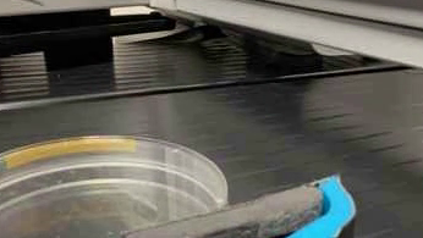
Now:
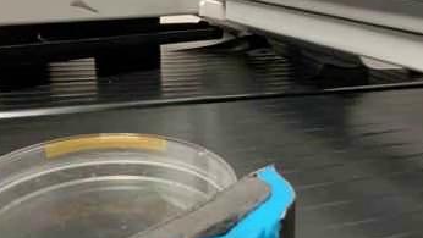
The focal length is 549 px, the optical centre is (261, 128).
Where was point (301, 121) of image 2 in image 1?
[254, 108]
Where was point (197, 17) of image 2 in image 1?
[148, 8]
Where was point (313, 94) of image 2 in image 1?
[266, 81]
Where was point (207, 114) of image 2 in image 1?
[163, 104]
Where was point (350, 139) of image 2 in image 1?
[304, 124]
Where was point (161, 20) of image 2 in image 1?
[112, 11]
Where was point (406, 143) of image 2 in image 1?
[355, 125]
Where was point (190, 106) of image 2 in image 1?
[142, 98]
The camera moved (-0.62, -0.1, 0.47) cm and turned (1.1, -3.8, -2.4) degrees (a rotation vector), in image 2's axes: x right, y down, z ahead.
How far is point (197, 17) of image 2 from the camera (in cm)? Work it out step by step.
In image 1: (148, 8)
Lens distortion: small
Without the rotation = (148, 8) rotated by (-1.1, 3.8, 2.4) degrees = (191, 16)
Shift in x = 191 − 197 = -6 px, too small to triangulate
Depth ≈ 49.4 cm
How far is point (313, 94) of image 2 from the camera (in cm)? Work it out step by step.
In image 1: (266, 81)
Lens distortion: small
Without the rotation = (266, 81) rotated by (-1.1, 3.8, 2.4) degrees = (304, 92)
Shift in x = 304 − 313 = -9 px, too small to triangulate
Depth ≈ 40.3 cm
